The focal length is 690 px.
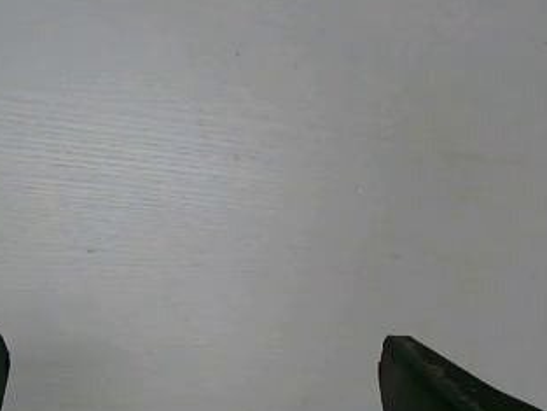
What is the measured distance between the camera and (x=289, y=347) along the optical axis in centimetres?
45.7

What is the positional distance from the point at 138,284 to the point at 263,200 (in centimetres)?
10.2

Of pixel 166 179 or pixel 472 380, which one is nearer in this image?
pixel 472 380

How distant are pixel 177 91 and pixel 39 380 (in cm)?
20.7

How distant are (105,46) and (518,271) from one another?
1.109 feet

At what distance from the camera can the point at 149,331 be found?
0.428 m

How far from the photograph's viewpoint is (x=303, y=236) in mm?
475

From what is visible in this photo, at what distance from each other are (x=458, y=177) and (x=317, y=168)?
4.42 inches

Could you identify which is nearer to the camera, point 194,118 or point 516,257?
point 194,118

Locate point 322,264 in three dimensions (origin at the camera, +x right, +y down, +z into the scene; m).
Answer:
(0.033, 0.041, 0.475)

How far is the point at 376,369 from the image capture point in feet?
1.557

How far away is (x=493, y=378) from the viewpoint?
50.3 centimetres

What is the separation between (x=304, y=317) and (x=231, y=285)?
0.182 ft

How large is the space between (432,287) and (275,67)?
0.629 ft

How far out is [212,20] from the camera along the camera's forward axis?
0.480m

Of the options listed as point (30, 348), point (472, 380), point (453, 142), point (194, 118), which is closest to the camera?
point (472, 380)

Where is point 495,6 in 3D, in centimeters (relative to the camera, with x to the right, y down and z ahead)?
(17.0, -15.2, 56.0)

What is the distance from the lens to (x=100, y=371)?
0.414m

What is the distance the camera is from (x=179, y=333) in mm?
435

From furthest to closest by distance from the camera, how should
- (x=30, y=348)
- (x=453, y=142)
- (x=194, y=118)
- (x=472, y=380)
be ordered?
(x=453, y=142), (x=194, y=118), (x=30, y=348), (x=472, y=380)

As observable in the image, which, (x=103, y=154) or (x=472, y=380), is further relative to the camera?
(x=103, y=154)

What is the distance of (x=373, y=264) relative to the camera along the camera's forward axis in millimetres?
488

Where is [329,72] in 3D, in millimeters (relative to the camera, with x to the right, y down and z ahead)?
(39, -93, 503)
